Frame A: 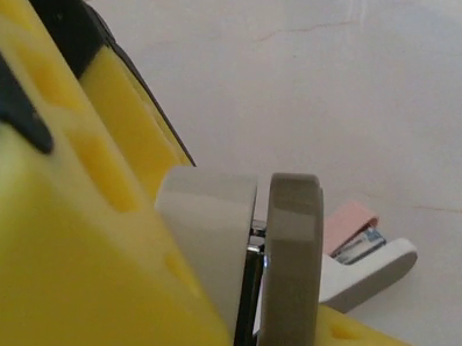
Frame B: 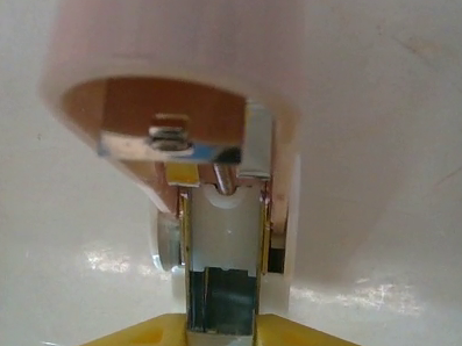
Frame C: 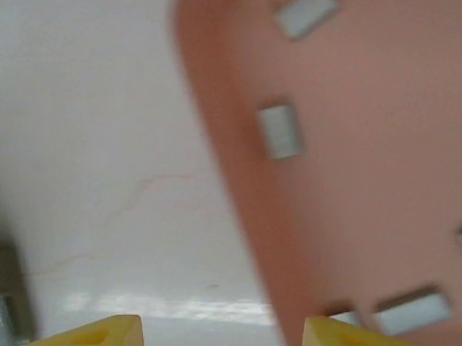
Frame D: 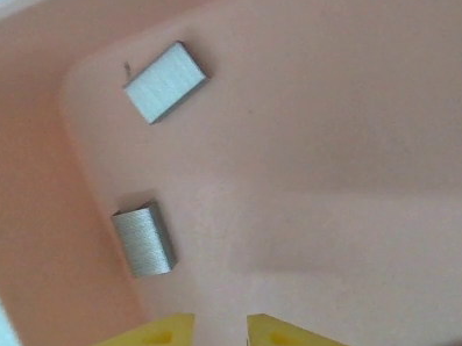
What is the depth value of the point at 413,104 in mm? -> From where the picture was taken, the point at 413,104 is about 116 millimetres away.
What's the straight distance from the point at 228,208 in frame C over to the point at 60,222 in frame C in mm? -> The distance from the point at 228,208 in frame C to the point at 60,222 in frame C is 82 millimetres.
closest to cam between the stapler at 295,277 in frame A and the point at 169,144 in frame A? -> Between the stapler at 295,277 in frame A and the point at 169,144 in frame A, the one closer to the camera is the stapler at 295,277 in frame A.
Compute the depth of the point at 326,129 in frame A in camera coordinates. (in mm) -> The point at 326,129 in frame A has a depth from the camera of 309 millimetres.
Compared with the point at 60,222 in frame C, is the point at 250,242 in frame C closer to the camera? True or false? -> true
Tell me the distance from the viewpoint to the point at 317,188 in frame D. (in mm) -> By my estimate, the point at 317,188 in frame D is 124 millimetres from the camera.
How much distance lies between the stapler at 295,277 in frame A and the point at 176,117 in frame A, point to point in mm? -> A straight line from the stapler at 295,277 in frame A to the point at 176,117 in frame A would be 280 millimetres long.
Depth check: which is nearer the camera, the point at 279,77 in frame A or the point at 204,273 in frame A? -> Comparing the point at 279,77 in frame A with the point at 204,273 in frame A, the nearer to the camera is the point at 204,273 in frame A.
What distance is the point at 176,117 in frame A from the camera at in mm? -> The camera is separated from the point at 176,117 in frame A by 335 millimetres.
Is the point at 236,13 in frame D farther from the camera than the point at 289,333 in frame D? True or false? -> true
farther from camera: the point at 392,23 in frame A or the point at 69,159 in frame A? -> In terms of distance to the camera, between the point at 392,23 in frame A and the point at 69,159 in frame A the larger belongs to the point at 392,23 in frame A.
